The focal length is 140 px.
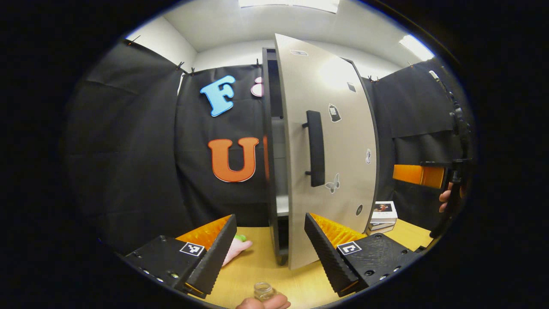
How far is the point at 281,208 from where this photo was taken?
14.22 inches

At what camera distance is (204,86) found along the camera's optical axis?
837 mm

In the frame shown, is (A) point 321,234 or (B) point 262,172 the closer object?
(A) point 321,234

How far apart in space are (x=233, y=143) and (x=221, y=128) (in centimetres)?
14.1

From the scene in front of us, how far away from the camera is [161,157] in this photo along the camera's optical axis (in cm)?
61.9

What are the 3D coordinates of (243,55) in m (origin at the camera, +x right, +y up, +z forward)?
(-0.277, 1.062, 0.921)

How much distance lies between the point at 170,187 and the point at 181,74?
98.6 centimetres

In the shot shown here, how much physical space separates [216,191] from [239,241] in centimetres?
39.6

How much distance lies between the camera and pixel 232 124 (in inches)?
32.69

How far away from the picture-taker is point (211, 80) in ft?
2.79

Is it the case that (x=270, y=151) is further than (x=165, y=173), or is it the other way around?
(x=165, y=173)

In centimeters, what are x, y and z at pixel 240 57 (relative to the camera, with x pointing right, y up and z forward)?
(-30.0, 102.4, 91.7)

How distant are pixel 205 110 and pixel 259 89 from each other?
1.382 feet

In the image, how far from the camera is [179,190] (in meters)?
0.71

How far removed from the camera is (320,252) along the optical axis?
0.09 meters

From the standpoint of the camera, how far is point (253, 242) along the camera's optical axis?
1.894ft

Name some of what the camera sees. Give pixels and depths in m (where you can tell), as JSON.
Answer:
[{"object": "bottle", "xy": [263, 290]}, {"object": "dark vertical handle", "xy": [315, 148]}, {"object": "pink plush toy", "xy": [236, 251], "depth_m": 0.425}, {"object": "tabletop", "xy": [265, 270]}]

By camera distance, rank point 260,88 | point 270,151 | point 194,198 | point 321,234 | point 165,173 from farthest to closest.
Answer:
point 260,88
point 194,198
point 165,173
point 270,151
point 321,234
